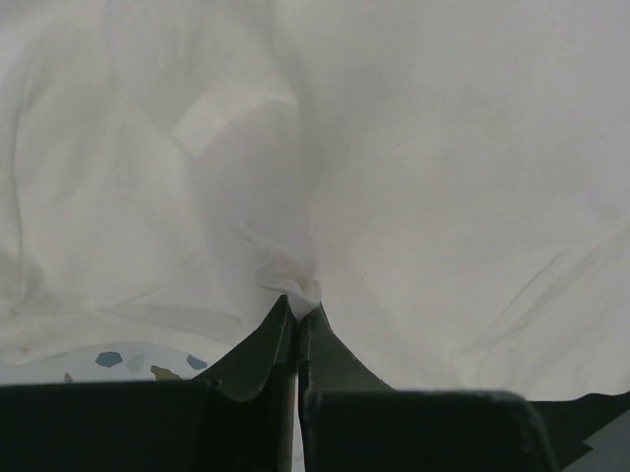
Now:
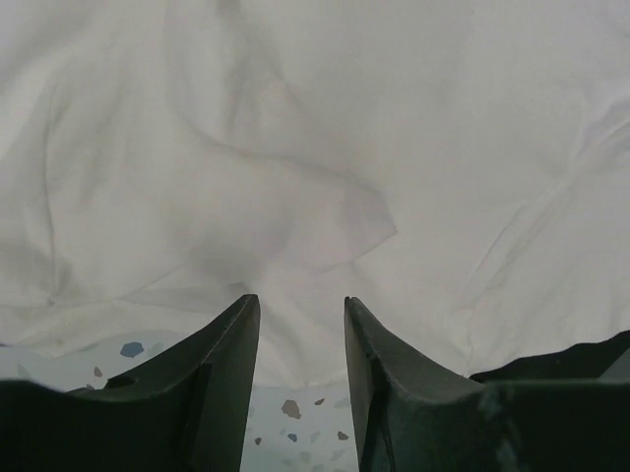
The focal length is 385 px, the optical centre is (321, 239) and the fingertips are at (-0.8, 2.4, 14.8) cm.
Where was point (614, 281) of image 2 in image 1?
out of view
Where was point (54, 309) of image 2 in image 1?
[19, 317]
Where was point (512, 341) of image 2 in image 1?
[522, 385]
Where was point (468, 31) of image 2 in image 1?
[544, 46]
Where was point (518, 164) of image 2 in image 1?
[569, 204]
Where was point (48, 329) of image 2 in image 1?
[12, 337]
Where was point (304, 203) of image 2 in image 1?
[317, 225]
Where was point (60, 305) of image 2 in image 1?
[27, 313]
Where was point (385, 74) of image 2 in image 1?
[437, 85]
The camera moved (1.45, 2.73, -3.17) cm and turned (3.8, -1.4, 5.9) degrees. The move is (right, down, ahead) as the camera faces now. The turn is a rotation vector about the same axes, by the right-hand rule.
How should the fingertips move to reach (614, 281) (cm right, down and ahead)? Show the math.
In image 1: out of view, so can't triangulate
Estimated depth ~ 27.5 cm
Right of the camera ~ 21.3 cm
Down from the camera ~ 3.1 cm
From the fingertips = (right, down, depth) - fingertips = (21.3, 3.1, 27.5) - (-0.8, 2.4, 14.8) = (22.1, 0.7, 12.7) cm
Between the fingers? no
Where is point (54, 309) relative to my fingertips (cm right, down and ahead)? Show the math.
In image 1: (19, 317)
Lens distortion: small
Corrected for the turn = (19, 317) rotated by (-3.8, 1.4, -5.9) degrees = (39, 373)
Disparity in y = 373 - 309 = 64 px
Pixels from centre = 373 - 239 = 134 px
Depth = (focal length * move down - pixels from centre * move ahead) / disparity = (385 * 2.73 - 134 * (-3.17)) / 64 = (1051.05 - (-424.78)) / 64 = 1475.83 / 64 = 23.1 cm
Right of the camera ~ -16.2 cm
Down from the camera ~ 4.3 cm
From the fingertips = (right, down, depth) - fingertips = (-16.2, 4.3, 23.1) - (-0.8, 2.4, 14.8) = (-15.4, 1.9, 8.3) cm
Between the fingers? no
